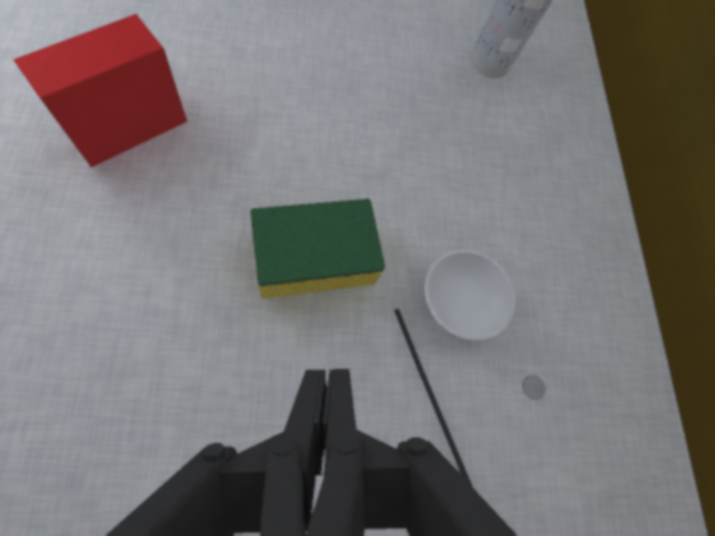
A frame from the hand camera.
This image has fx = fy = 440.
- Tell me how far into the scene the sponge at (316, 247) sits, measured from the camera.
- Roughly 34.7 cm
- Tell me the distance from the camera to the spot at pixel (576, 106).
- Roughly 50.2 cm
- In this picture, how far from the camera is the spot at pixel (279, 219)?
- Roughly 35.1 cm
